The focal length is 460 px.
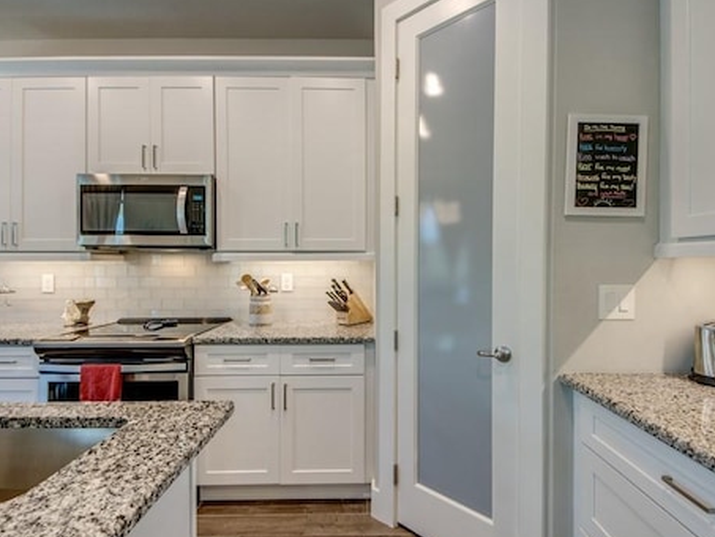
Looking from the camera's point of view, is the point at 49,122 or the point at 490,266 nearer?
the point at 490,266

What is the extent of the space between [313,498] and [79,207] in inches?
85.1

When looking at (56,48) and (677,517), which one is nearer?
(677,517)

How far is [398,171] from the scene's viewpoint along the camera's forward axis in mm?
2228

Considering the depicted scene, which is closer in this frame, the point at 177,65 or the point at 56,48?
the point at 177,65

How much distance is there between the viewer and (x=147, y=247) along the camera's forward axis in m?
2.87

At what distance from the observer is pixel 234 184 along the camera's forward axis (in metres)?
2.91

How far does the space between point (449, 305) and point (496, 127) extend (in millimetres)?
756

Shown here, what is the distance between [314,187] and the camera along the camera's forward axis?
2868 millimetres

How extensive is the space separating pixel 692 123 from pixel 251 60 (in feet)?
7.67

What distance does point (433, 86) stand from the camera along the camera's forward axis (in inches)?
82.4

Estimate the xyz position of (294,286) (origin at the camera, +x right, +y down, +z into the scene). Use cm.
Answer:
(-41, 13, 316)

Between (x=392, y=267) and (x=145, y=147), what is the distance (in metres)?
1.75

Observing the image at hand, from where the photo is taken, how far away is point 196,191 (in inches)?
112

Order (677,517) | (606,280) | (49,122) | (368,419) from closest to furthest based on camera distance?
1. (677,517)
2. (606,280)
3. (368,419)
4. (49,122)

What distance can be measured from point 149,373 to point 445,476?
161 centimetres

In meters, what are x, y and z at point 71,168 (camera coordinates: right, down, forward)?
(-1.70, -0.60, 3.01)

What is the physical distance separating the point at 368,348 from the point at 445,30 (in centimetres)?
159

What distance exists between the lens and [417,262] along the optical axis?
84.3 inches

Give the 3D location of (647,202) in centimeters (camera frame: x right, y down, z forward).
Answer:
(102, -23, 155)

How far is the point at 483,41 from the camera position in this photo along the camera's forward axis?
1871 millimetres

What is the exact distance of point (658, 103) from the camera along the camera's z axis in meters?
1.55

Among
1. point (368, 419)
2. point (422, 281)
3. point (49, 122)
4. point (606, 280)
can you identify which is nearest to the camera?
point (606, 280)
